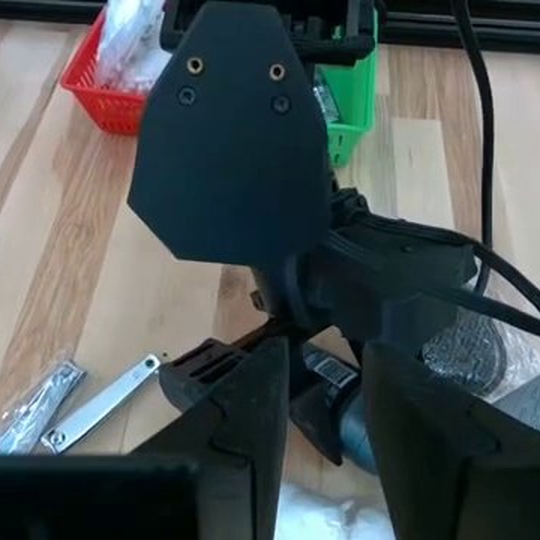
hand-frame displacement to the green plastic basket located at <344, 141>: Right: 4 cm; up: 2 cm; forward: 28 cm.
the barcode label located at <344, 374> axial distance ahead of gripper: 15 cm.
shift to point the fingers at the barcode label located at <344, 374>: Right: 3 cm; down: 10 cm.
